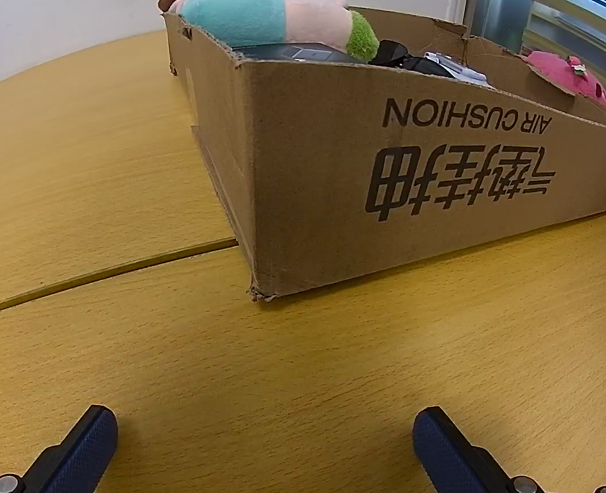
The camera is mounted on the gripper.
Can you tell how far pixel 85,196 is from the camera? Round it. Pixel 85,196 has a depth from the camera of 18 cm.
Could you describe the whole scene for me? A brown cardboard box with upside-down printing stands on a yellow wood-grain surface that has a seam running across it. Colorful plush items and some dark and pale objects can be seen inside the box. Two dark gripper fingers reach in from the bottom corners, and a white wall is visible behind.
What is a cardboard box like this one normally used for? It is normally used for packing, storing or carrying things.
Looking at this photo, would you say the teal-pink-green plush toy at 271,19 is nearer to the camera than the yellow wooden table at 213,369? nope
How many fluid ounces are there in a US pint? There are 16 US fluid ounces in a US pint.
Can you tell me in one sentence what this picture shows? An open cardboard box holding soft toys and other items sits on a yellow wooden surface, with two gripper fingers visible at the bottom.
